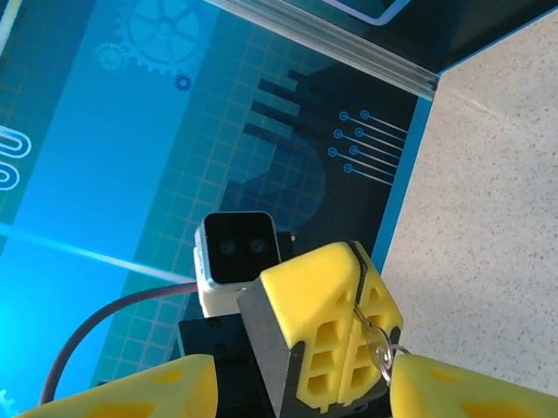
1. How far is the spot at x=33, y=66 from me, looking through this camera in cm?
69.2
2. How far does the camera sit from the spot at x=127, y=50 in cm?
72.4
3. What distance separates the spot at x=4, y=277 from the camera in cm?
67.6
